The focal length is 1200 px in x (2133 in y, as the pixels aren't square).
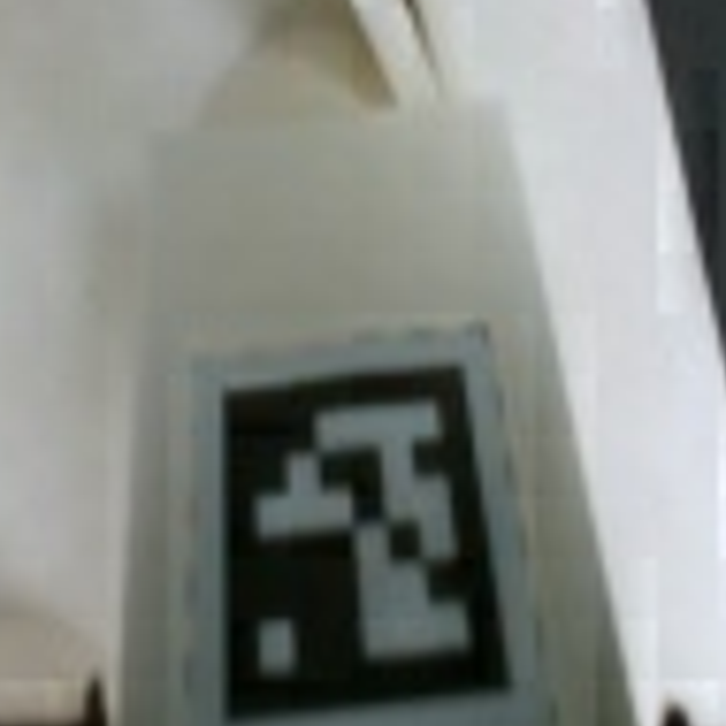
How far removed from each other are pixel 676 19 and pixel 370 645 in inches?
3.78

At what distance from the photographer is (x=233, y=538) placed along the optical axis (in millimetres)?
79

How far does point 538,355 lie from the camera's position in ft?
0.279

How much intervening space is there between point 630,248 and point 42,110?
0.222ft

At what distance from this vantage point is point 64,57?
139 millimetres

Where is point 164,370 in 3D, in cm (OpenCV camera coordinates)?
(-1.4, 0.0, 8.7)

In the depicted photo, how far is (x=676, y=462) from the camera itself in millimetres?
136

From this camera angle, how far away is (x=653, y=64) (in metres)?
0.124

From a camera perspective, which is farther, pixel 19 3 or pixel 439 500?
pixel 19 3

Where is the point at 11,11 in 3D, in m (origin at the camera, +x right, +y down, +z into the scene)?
(-0.040, -0.023, 0.136)

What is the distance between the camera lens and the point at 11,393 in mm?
149

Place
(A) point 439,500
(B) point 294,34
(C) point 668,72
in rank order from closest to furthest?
(A) point 439,500 < (B) point 294,34 < (C) point 668,72

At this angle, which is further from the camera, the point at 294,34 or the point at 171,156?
the point at 294,34

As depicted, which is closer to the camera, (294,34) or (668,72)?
(294,34)

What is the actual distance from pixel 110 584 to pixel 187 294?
71 mm

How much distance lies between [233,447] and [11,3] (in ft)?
0.219

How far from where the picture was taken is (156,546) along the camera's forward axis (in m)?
0.079

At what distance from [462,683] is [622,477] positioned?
66 millimetres

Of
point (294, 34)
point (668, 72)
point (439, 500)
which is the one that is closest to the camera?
point (439, 500)

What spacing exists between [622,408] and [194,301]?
6.0cm

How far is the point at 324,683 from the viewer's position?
0.074 m

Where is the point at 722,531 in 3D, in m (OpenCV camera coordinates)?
(0.040, 0.010, 0.139)

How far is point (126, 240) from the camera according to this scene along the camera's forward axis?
14.5 cm
